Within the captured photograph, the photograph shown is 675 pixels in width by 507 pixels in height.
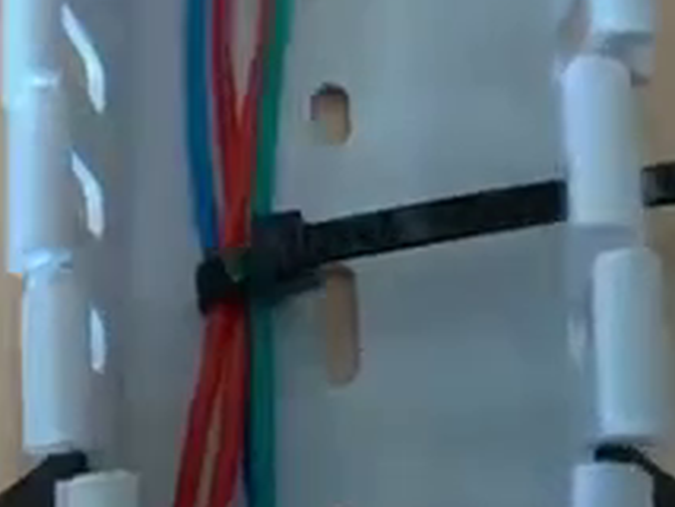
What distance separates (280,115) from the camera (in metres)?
0.125

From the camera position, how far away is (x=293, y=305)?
11.9 centimetres

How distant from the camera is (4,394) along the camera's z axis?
0.360 feet

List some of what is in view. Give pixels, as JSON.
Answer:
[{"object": "slotted white duct", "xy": [480, 378]}]

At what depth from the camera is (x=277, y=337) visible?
118mm

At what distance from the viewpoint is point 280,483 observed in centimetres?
11.4

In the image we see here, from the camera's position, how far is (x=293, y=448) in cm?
11.5

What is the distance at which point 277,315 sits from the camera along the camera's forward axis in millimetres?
119
